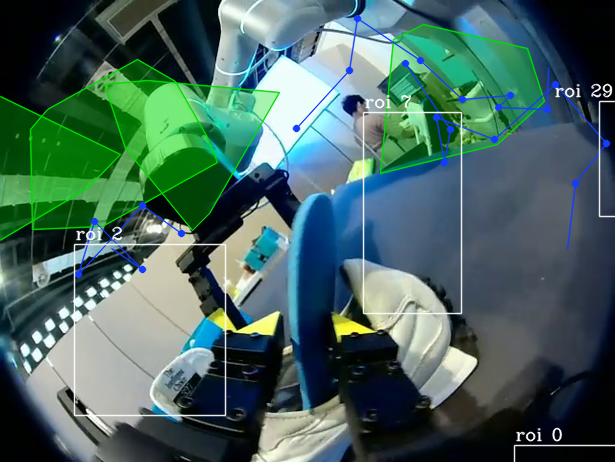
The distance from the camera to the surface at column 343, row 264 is 4.5 inches.
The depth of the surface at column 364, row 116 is 59.0 inches.
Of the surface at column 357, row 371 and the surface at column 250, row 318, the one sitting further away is the surface at column 250, row 318.
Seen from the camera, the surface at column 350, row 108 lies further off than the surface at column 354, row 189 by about 34.6 inches.
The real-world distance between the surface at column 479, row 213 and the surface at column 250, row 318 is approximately 27.1 inches.
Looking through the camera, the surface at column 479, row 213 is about 6.8 inches away.
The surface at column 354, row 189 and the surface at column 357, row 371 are 27.7 inches apart.
